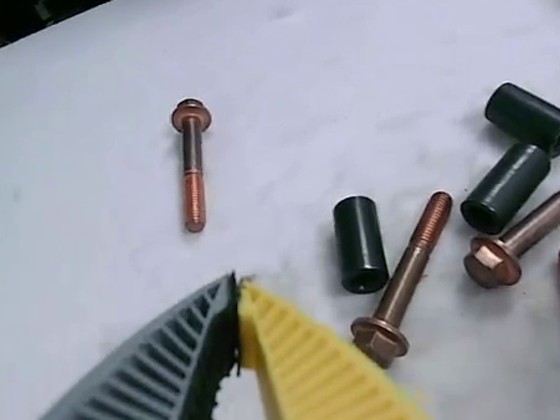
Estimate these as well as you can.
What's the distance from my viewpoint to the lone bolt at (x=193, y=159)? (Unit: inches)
~10.2 inches
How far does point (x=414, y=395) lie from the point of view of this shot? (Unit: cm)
~18.1 centimetres
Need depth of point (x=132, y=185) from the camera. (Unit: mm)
~275 millimetres
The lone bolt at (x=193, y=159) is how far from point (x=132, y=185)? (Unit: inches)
~1.5 inches
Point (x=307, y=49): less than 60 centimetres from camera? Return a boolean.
True
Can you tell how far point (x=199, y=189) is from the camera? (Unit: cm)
~25.0 centimetres
